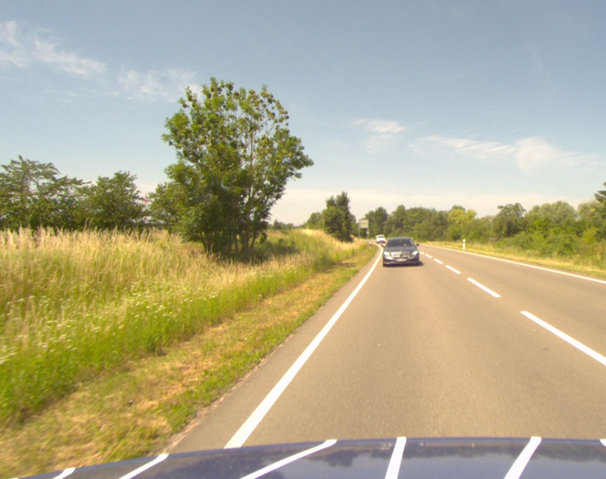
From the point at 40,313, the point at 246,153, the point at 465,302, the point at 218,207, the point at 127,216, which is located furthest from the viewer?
the point at 127,216

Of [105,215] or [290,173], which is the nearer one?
[290,173]

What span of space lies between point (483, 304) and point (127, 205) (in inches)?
1340

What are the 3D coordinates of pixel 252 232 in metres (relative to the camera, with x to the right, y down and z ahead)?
(-2.24, -0.31, 20.94)

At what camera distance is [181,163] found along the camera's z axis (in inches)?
599

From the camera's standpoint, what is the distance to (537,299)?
8584 mm

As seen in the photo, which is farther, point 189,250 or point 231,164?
point 231,164

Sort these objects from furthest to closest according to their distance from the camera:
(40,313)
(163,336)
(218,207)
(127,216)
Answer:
(127,216)
(218,207)
(40,313)
(163,336)

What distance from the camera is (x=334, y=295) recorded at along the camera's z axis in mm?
11376

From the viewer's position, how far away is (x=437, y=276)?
14.7 metres

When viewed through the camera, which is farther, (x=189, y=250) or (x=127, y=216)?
(x=127, y=216)

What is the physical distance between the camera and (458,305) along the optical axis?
28.4 feet

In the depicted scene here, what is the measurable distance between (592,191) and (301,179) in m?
60.9

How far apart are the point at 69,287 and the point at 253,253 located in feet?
35.6

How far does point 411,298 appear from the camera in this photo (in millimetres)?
10062

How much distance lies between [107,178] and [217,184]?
75.4 ft

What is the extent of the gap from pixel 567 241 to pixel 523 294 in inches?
621

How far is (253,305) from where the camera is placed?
10.7 m

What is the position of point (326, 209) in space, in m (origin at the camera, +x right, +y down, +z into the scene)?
(3.15, -3.42, 46.68)

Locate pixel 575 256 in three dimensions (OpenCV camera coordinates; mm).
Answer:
(15297, 1002, 19517)

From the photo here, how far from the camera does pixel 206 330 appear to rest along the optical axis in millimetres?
8404

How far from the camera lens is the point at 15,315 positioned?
7596 millimetres

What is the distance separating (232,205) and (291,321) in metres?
9.73
